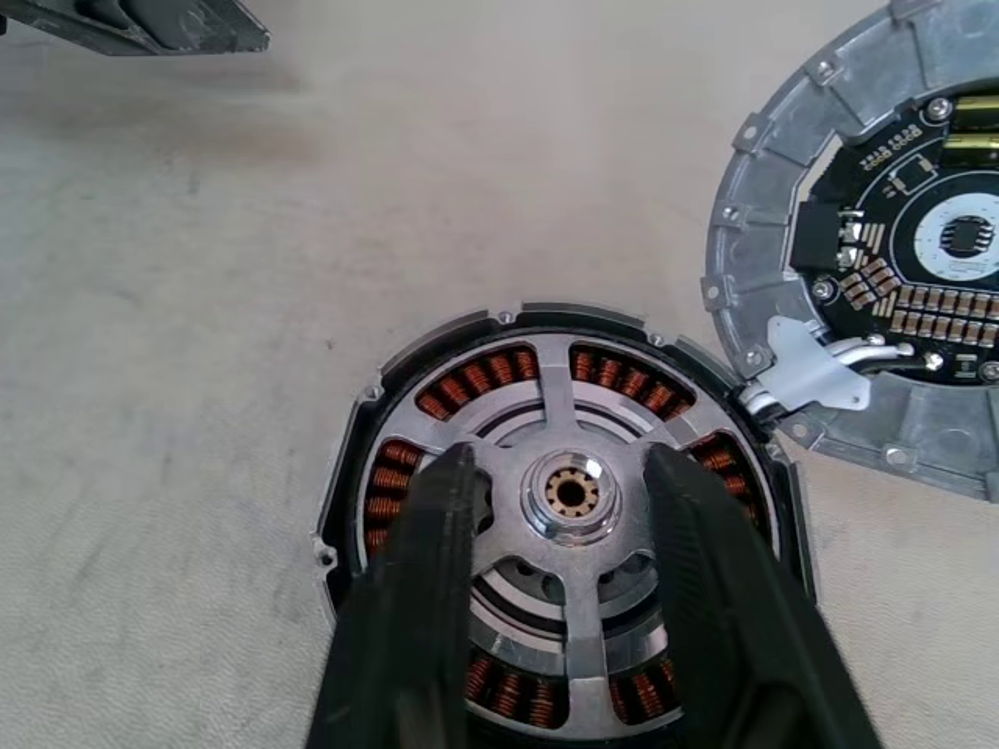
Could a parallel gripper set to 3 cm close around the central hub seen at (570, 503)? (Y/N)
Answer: Y.
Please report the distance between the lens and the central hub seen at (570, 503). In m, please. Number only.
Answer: 0.100
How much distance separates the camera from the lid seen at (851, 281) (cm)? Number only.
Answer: 10.7
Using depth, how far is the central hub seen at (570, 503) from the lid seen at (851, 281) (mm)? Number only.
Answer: 63
